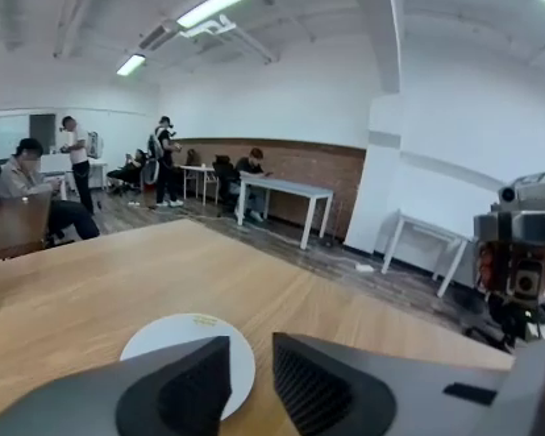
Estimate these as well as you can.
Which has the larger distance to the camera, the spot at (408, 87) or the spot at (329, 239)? spot at (329, 239)
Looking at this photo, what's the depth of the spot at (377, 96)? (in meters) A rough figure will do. 2.2
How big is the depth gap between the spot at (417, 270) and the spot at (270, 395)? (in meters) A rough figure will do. 2.3
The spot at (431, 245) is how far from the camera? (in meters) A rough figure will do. 2.3
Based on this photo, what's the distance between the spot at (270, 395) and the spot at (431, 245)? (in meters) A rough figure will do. 3.0
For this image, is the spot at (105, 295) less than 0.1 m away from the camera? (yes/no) No.
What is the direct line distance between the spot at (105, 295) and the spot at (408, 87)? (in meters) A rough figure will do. 3.2
